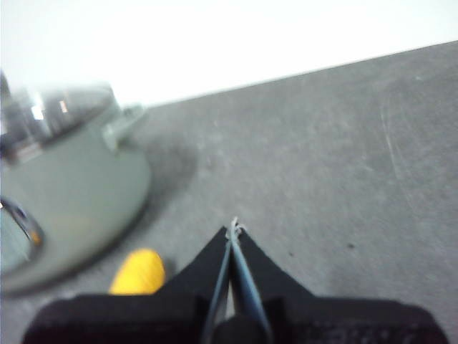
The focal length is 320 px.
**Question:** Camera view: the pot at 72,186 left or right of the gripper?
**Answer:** left

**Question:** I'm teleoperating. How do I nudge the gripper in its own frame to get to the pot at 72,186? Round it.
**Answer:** left 0.15 m; down 0.05 m; forward 0.16 m

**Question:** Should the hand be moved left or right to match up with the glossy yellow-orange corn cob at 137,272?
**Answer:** left

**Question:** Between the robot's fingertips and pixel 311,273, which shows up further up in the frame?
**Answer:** the robot's fingertips

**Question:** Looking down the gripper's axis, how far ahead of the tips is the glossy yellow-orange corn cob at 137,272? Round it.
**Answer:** around 0.11 m

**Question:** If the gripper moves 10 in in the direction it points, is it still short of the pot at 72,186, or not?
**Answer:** no

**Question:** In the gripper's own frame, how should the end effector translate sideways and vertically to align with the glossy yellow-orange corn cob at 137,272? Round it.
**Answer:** left 0.08 m; down 0.11 m

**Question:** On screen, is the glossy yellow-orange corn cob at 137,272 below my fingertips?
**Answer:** yes

